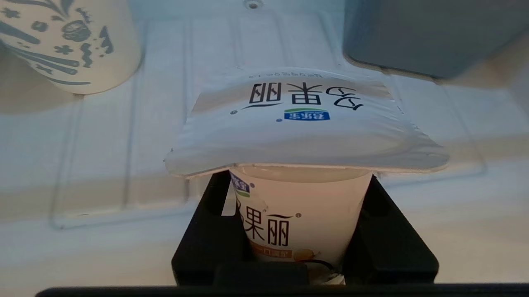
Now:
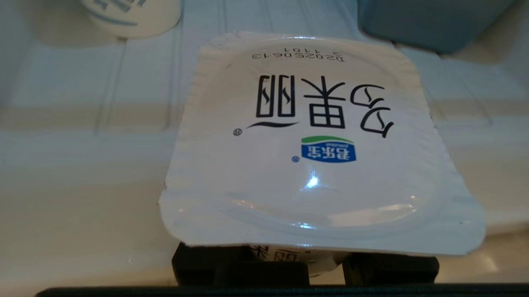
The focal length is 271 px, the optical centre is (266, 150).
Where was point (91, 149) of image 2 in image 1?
[45, 235]
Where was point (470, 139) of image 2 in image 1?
[466, 189]
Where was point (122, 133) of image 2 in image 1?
[77, 214]
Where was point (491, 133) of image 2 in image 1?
[491, 179]
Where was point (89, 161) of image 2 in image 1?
[41, 250]
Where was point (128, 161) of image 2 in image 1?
[82, 247]
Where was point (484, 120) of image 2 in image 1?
[484, 163]
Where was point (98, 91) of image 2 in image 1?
[53, 164]
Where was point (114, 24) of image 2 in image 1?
[67, 85]
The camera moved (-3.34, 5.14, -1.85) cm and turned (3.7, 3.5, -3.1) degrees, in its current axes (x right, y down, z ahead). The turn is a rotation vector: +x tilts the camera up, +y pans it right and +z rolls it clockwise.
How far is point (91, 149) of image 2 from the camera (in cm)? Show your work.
In image 1: (45, 235)
Lens distortion: small
With the camera's turn undone = (45, 235) rotated by (-3.7, -3.5, 3.1) degrees = (5, 246)
Disparity in y = 246 - 149 = 97 px
Pixels from centre = 246 - 150 = 96 px
Depth = (focal length * move down - pixels from centre * move ahead) / disparity = (271 * 5.14 - 96 * (-1.85)) / 97 = (1392.94 - (-177.6)) / 97 = 1570.54 / 97 = 16.2 cm
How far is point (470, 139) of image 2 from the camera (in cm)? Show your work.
In image 1: (466, 189)
Lens distortion: small
With the camera's turn undone = (466, 189) rotated by (-3.7, -3.5, 3.1) degrees = (441, 215)
Disparity in y = 215 - 139 = 76 px
Pixels from centre = 215 - 150 = 65 px
Depth = (focal length * move down - pixels from centre * move ahead) / disparity = (271 * 5.14 - 65 * (-1.85)) / 76 = (1392.94 - (-120.25)) / 76 = 1513.19 / 76 = 19.9 cm
